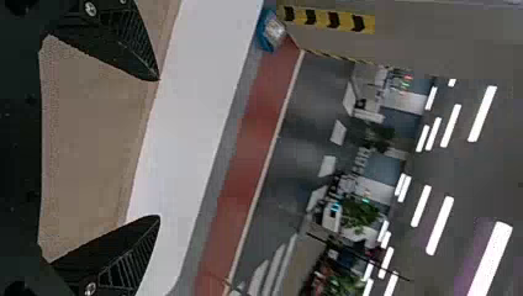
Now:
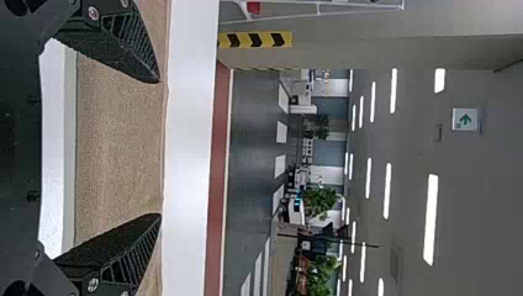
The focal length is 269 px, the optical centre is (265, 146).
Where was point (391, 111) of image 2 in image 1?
[470, 140]
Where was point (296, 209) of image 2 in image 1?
[332, 214]
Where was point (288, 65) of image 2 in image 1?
[363, 58]
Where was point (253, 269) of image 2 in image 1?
[272, 257]
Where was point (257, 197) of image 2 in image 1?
[294, 190]
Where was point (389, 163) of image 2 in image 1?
[449, 196]
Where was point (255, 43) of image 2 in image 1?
[333, 24]
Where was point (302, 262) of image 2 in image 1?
[324, 269]
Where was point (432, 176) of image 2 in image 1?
[502, 225]
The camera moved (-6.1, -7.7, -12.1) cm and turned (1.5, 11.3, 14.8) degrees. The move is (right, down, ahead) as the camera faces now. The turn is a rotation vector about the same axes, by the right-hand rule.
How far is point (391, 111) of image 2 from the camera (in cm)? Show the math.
Match in image 1: (470, 140)
Lens distortion: small
Without the rotation = (470, 140) rotated by (-1.5, -11.3, -14.8) degrees = (390, 107)
Disparity in y = 107 - 111 = -4 px, too small to triangulate
Estimated depth ~ 623.8 cm
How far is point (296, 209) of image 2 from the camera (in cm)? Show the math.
Match in image 1: (332, 214)
Lens distortion: small
Without the rotation = (332, 214) rotated by (-1.5, -11.3, -14.8) degrees = (294, 207)
Disparity in x = 294 - 296 = -2 px, too small to triangulate
Estimated depth ~ 743.9 cm
